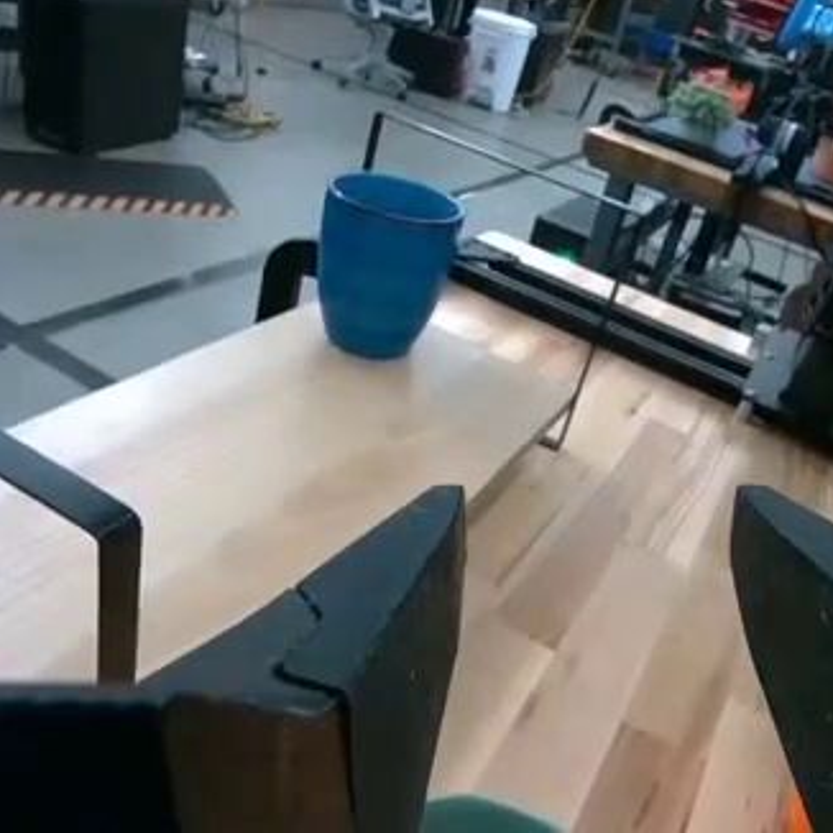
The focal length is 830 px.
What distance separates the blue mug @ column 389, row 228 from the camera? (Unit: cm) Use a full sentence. The distance between the lens and the blue mug @ column 389, row 228 is 48.9cm.
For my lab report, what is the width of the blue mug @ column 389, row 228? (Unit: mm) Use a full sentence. In reality, the blue mug @ column 389, row 228 is 77mm wide.
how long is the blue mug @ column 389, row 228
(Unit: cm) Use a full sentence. The actual length of the blue mug @ column 389, row 228 is close to 12.1cm.
